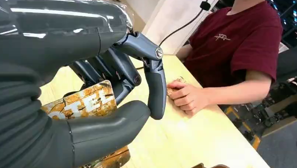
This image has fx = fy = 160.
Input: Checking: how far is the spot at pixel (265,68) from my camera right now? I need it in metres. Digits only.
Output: 0.456
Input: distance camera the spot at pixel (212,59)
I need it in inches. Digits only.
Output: 24.9
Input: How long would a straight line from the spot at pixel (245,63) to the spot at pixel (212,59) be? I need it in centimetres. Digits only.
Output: 15.5
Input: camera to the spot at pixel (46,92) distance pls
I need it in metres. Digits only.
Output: 0.237
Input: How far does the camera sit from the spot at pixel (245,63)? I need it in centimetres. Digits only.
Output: 48.8
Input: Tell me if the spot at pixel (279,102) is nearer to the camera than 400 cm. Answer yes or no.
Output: yes
